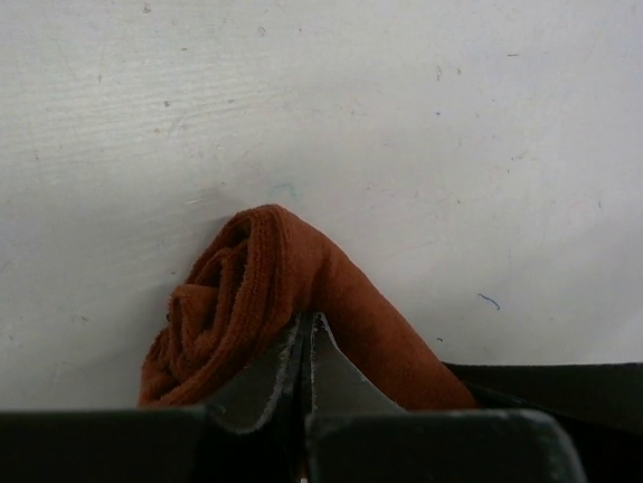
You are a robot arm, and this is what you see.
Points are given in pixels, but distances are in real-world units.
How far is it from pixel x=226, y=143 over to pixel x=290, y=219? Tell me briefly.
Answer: Just about 4.3cm.
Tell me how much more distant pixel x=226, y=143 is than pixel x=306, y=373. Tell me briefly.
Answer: 7.4cm.
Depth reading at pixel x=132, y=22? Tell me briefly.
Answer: 14.6cm from the camera.
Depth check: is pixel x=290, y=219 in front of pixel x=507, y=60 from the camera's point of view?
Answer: yes
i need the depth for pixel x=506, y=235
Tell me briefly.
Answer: Close to 26.0cm.
